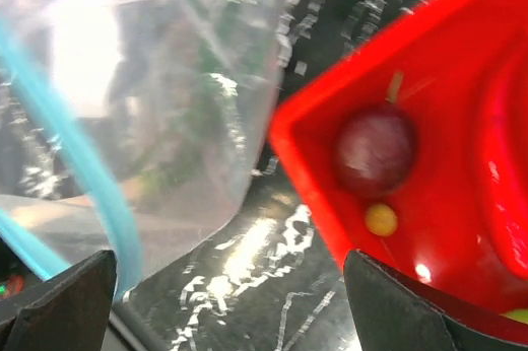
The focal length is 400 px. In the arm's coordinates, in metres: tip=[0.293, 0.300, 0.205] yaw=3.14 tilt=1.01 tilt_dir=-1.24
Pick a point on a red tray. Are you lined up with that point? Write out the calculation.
Red tray: at (434, 80)
Going straight down, the gripper lands at: (342, 240)
Error right in the image ≈ 0.071 m
Error up in the image ≈ 0.113 m
Image right, in the arm's axes = (cos(yaw), sin(yaw)) = (cos(3.14), sin(3.14)) = (-1.000, 0.002)
Image up, in the arm's axes = (-sin(yaw), cos(yaw)) = (-0.002, -1.000)
Move = error right × image right + error up × image up = 0.071 × (-1.000, 0.002) + 0.113 × (-0.002, -1.000) = (-0.071, -0.113) m
Target = tip + move = (0.293, 0.300) + (-0.071, -0.113) = (0.222, 0.187) m
Distance to move = √((-0.071)² + (-0.113)²) = 0.133 m
Lined up (within 0.02 m)? 0.133 ≥ 0.02, so no
